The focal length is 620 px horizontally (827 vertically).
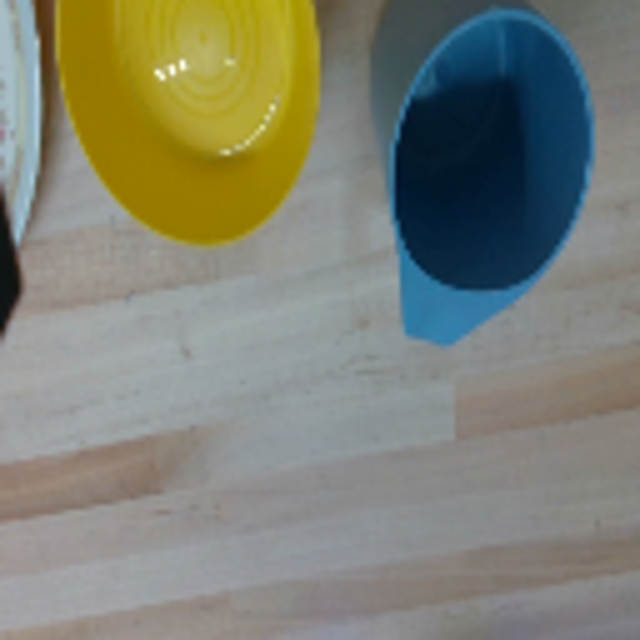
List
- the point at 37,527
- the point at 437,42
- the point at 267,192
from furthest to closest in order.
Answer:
the point at 37,527 > the point at 267,192 > the point at 437,42

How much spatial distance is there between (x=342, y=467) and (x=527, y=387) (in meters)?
0.124

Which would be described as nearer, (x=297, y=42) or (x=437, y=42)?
(x=437, y=42)

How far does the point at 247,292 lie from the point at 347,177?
79mm

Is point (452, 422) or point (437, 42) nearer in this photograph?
point (437, 42)

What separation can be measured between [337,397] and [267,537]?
95mm

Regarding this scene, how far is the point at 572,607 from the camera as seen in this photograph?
1.467ft

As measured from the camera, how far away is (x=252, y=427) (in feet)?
1.305

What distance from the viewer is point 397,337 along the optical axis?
1.238 feet

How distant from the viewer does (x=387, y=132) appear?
249 mm

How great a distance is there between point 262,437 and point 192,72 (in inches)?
6.81

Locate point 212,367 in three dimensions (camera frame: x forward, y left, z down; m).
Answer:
(0.384, 0.068, 0.023)

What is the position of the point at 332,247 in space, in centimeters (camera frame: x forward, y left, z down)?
(36.0, -0.7, -3.1)

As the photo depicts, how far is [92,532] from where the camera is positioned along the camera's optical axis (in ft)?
1.391

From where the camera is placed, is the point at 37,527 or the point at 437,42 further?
the point at 37,527

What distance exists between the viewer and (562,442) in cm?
40.3

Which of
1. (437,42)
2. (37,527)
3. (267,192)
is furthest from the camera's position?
(37,527)

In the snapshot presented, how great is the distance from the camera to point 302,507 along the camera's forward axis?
418 millimetres

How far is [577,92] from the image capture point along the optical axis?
24.4 centimetres

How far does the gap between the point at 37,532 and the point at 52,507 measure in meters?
0.020

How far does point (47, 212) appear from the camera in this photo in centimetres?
35.3

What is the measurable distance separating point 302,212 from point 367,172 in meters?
0.041

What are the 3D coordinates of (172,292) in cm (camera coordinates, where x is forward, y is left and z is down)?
(36.9, 8.9, -1.2)
